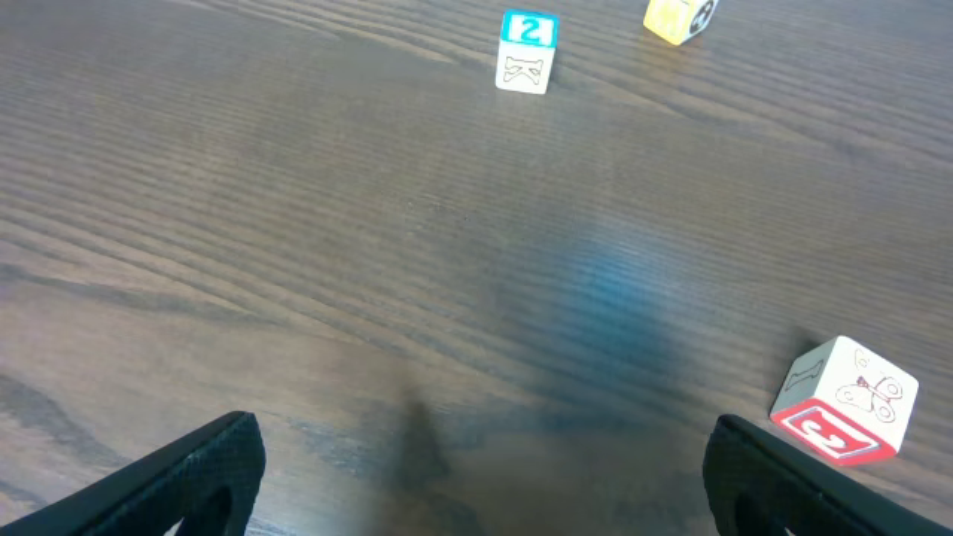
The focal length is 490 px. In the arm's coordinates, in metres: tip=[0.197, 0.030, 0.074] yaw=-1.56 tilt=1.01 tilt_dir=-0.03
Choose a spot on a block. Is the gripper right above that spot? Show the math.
Block: pixel (842, 408)
Spot straight below the gripper: (460, 493)
Error right in the picture: about 0.127 m
Error up in the picture: about 0.025 m
Picture right, in the arm's axes = (cos(yaw), sin(yaw)) = (cos(-1.56), sin(-1.56)) = (0.011, -1.000)
Picture up, in the arm's axes = (-sin(yaw), cos(yaw)) = (1.000, 0.011)
Move = error right * picture right + error up * picture up = 0.127 * (0.011, -1.000) + 0.025 * (1.000, 0.011) = (0.026, -0.127) m
New position = tip + move = (0.197, 0.030) + (0.026, -0.127) = (0.223, -0.097) m
Length of the move = sqrt(0.026^2 + (-0.127)^2) = 0.130 m
Lined up (within 0.02 m)? 0.130 >= 0.02, so no
